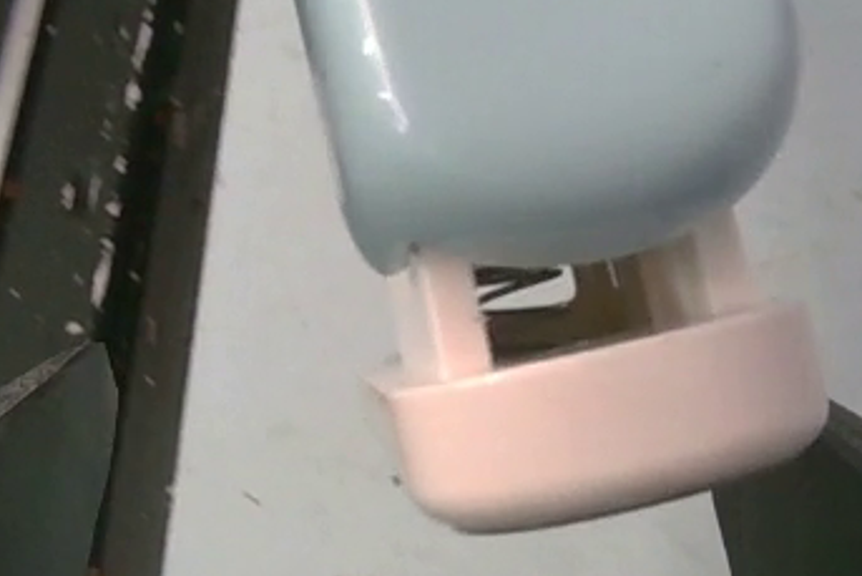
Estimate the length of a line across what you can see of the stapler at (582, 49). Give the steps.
Real span ≈ 2.9 cm
Edges: (320, 104), (787, 7)
Apparent span = √((787 - 320)² + (104 - 7)²) = 477 px
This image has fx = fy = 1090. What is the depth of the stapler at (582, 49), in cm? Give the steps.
Distance from the camera = focal length · real span / apparent span = 1090 · 2.9 / 477 = 6.6 cm
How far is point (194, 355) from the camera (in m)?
0.358
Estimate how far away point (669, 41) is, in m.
0.064
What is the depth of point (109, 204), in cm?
38.6
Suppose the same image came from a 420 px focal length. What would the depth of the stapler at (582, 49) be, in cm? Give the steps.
Distance from the camera = focal length · real span / apparent span = 420 · 2.9 / 477 = 2.6 cm
